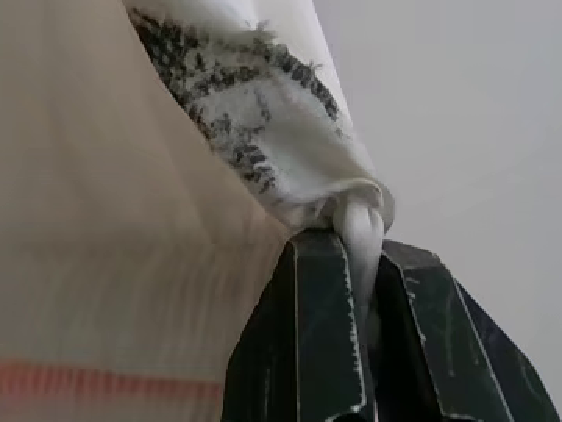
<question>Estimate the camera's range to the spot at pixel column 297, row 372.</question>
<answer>6.3 cm</answer>
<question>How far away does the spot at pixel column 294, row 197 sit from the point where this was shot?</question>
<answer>8.0 cm</answer>
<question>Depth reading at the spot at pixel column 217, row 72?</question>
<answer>7.7 cm</answer>
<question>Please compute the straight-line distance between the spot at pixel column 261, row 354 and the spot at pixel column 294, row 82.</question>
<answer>3.5 cm</answer>
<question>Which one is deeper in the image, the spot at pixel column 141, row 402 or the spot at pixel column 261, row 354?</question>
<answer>the spot at pixel column 141, row 402</answer>
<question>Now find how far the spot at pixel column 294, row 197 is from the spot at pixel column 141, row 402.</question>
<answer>5.3 cm</answer>
